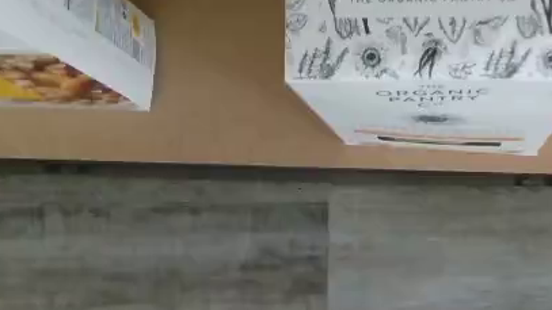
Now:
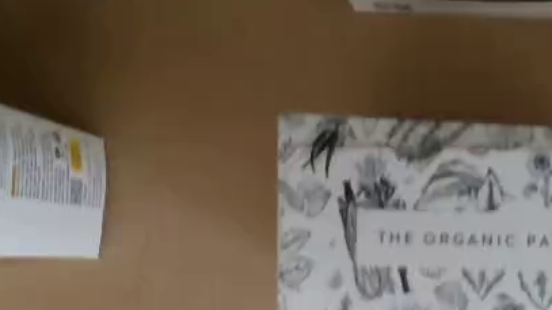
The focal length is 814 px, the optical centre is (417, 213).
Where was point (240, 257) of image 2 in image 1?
[258, 110]
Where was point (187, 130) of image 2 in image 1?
[218, 14]
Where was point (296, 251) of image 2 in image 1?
[297, 9]
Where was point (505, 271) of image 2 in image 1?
[430, 18]
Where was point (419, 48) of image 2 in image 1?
out of view
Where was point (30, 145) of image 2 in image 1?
[107, 1]
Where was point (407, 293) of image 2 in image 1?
[368, 34]
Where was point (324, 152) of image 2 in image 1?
out of view
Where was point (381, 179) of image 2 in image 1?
out of view
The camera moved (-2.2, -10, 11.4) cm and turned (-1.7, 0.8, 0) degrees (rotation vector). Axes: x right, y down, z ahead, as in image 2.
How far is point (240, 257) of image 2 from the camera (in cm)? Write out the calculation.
Match in image 1: (258, 110)
Lens distortion: small
Corrected for the turn = (258, 110) rotated by (1.7, -0.8, 0) degrees = (245, 85)
Parallax in y = 85 - 257 = -172 px
Pixels from centre = 85 - 213 = -128 px
Depth = (focal length * move down - pixels from centre * move ahead) / parallax = (814 * (-10) - (-128) * 11.4) / (-172) = (-8140 - (-1459.2)) / (-172) = -6680.8 / (-172) = 38.8 cm
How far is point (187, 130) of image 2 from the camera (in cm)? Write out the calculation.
Match in image 1: (218, 14)
Lens distortion: small
Corrected for the turn = (218, 14) rotated by (1.7, -0.8, 0) degrees = (204, -13)
Parallax in y = -13 - 130 = -143 px
Pixels from centre = -13 - 213 = -226 px
Depth = (focal length * move down - pixels from centre * move ahead) / parallax = (814 * (-10) - (-226) * 11.4) / (-143) = (-8140 - (-2576.4)) / (-143) = -5563.6 / (-143) = 38.9 cm
